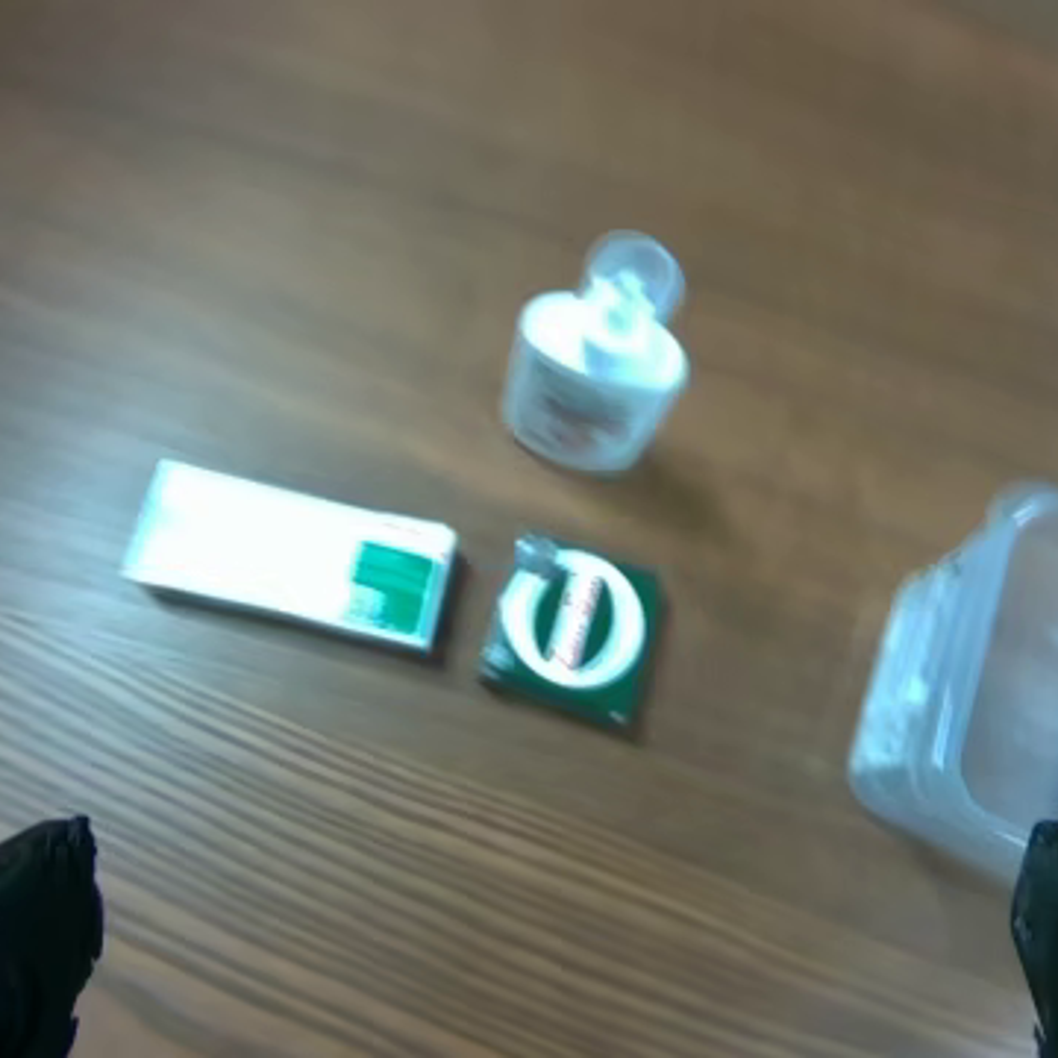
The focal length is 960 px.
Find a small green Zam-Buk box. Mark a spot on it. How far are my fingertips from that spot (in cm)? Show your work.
Where the fingertips would meet: pixel (553, 868), depth ≈ 9.5 cm
Small green Zam-Buk box: pixel (583, 603), depth ≈ 39.3 cm
Forward = object depth - fingertip depth = 39.3 - 9.5 = 29.8 cm
Right of the fingertips ≈ 0.9 cm
Down from the fingertips ≈ -0.4 cm
Straight-line distance = √(forward² + right² + down²) = √(29.8² + 0.9² + (-0.4)²) = 29.8 cm
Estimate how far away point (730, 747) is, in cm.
40.9
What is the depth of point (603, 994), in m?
0.373
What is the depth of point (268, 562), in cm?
37.8
